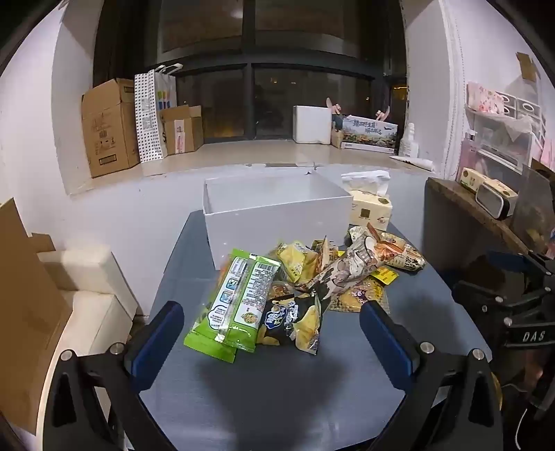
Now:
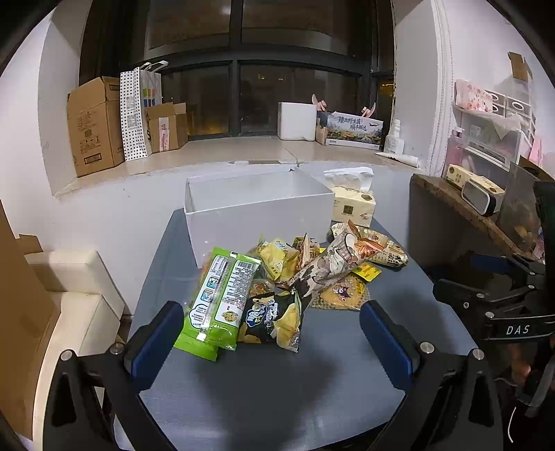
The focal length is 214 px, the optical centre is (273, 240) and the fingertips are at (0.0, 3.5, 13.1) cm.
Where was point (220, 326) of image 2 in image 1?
[239, 327]
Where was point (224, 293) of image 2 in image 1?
[244, 294]
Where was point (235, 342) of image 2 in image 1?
[253, 344]
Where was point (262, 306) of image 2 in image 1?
[282, 308]
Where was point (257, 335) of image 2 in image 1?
[276, 337]
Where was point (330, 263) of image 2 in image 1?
[350, 265]
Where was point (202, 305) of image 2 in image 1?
[221, 306]
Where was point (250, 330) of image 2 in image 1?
[270, 332]
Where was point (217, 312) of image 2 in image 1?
[236, 313]
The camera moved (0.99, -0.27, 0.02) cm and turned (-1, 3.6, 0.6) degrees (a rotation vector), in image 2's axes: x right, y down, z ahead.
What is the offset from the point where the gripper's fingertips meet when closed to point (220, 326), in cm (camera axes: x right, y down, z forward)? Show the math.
In image 1: (239, 327)
Lens distortion: small
Corrected for the turn = (239, 327) rotated by (1, -3.6, -0.6) degrees = (226, 324)
Disparity in x = 226 − 220 = 6 px, too small to triangulate
Depth ≈ 24.5 cm
Right of the camera ≈ -6.7 cm
Down from the camera ≈ 10.7 cm
Offset = (right, down, depth) − fingertips = (-6.7, 10.7, 24.5) − (0.0, 3.5, 13.1) = (-6.7, 7.2, 11.4) cm
Is that point where the fingertips would close? no
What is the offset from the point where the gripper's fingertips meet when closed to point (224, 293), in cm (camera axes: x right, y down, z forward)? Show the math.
In image 1: (244, 294)
Lens distortion: small
Corrected for the turn = (244, 294) rotated by (1, -3.6, -0.6) degrees = (231, 291)
Disparity in x = 231 − 224 = 7 px, too small to triangulate
Depth ≈ 27.8 cm
Right of the camera ≈ -6.7 cm
Down from the camera ≈ 7.1 cm
Offset = (right, down, depth) − fingertips = (-6.7, 7.1, 27.8) − (0.0, 3.5, 13.1) = (-6.7, 3.6, 14.7) cm
Is that point where the fingertips would close? no
